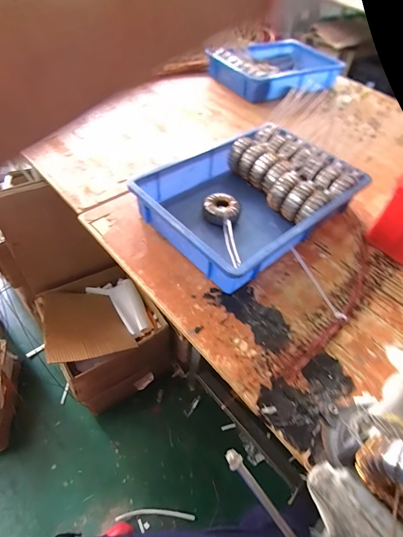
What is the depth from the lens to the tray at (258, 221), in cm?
64.4
